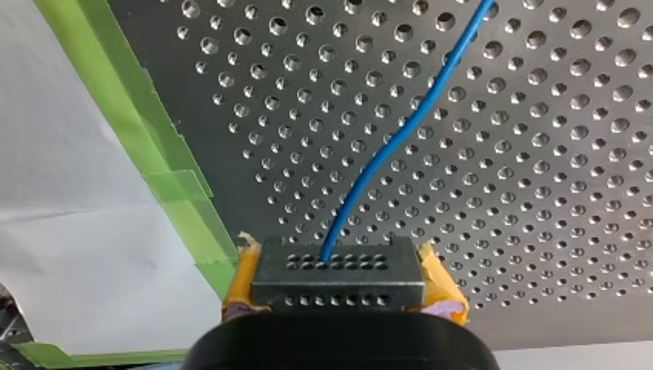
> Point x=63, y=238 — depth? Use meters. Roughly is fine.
From the viewpoint of this photo, point x=63, y=238 is 0.39 meters away.
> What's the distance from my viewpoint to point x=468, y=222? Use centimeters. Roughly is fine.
Measured from the camera, point x=468, y=222 is 31 centimeters away.
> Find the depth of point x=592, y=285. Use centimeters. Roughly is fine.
The depth of point x=592, y=285 is 34 centimeters.
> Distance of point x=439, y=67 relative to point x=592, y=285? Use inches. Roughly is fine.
The direct distance between point x=592, y=285 and point x=439, y=67 works out to 8 inches.
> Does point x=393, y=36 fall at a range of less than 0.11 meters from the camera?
No
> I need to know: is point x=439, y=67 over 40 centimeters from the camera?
No
